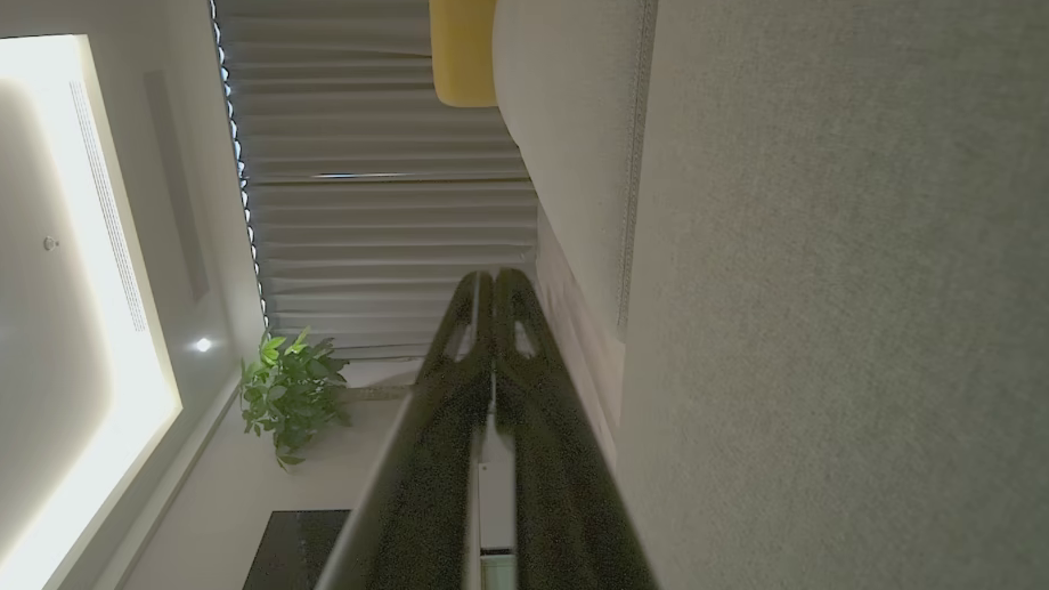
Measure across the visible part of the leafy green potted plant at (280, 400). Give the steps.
Actual size ≈ 68.4 cm
Opposite edges: (246, 428), (335, 357)
Size in the image = √((335 − 246)² + (428 − 357)²) = 114 px
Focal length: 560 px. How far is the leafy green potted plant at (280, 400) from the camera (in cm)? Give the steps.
Depth = focal length × actual size / size in the image = 560 × 68.4 / 114 = 336.0 cm
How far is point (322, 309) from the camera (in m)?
4.234
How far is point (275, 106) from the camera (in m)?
3.708
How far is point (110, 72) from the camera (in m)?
2.939
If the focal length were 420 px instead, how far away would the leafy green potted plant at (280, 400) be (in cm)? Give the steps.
Depth = focal length × actual size / size in the image = 420 × 68.4 / 114 = 252.0 cm
